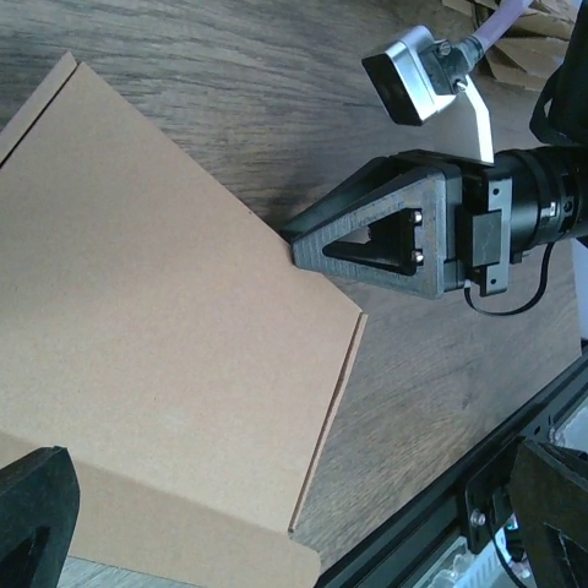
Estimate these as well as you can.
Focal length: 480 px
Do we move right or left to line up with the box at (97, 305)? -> Going by the photo, left.
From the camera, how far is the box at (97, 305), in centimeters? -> The box at (97, 305) sits about 18.3 cm away.
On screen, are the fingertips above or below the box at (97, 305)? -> In the image, the fingertips are below the box at (97, 305).
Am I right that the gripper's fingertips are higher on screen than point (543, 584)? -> Yes.
